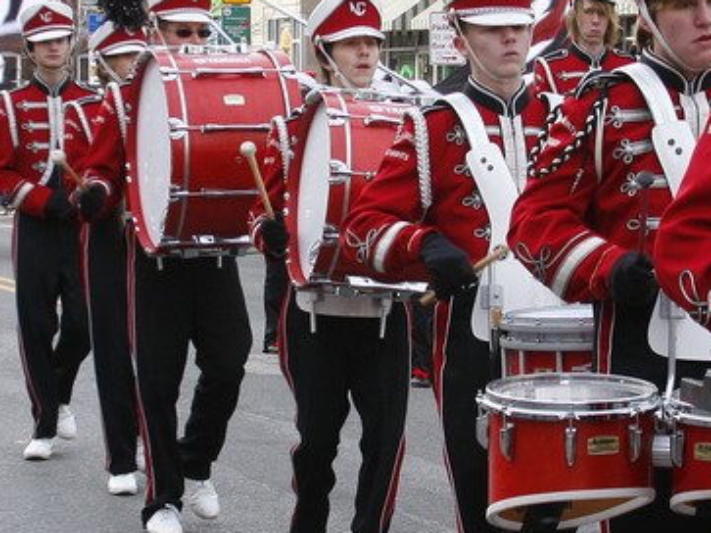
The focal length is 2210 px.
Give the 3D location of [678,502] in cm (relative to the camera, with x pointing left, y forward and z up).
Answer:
(-71, 490, -52)

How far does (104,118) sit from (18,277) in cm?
163

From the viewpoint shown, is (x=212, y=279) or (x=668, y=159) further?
(x=212, y=279)

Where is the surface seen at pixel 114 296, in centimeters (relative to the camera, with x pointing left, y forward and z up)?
(109, 1006, -14)

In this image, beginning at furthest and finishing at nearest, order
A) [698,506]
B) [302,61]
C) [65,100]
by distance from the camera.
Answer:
[302,61] > [65,100] > [698,506]

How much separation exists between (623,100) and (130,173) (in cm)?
423

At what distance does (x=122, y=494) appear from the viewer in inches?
399

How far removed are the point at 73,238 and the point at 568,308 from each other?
18.0ft

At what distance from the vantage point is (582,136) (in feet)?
18.2

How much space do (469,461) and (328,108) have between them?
6.28 feet

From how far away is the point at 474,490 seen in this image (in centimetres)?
640

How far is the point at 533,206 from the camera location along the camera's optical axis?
5541mm

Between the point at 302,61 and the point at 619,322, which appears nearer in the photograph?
the point at 619,322

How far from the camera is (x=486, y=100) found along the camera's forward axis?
21.9ft

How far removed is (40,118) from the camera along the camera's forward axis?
10878 millimetres

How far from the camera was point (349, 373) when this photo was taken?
7.84 m

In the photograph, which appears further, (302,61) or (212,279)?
(302,61)

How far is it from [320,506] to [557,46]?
3122 millimetres

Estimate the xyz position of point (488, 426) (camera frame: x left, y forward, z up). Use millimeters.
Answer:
(-313, 5231, -375)

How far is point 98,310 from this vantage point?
33.0ft

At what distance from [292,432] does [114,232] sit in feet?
7.86

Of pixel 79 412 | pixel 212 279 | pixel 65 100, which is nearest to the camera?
pixel 212 279

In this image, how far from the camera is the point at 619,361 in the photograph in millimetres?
5401
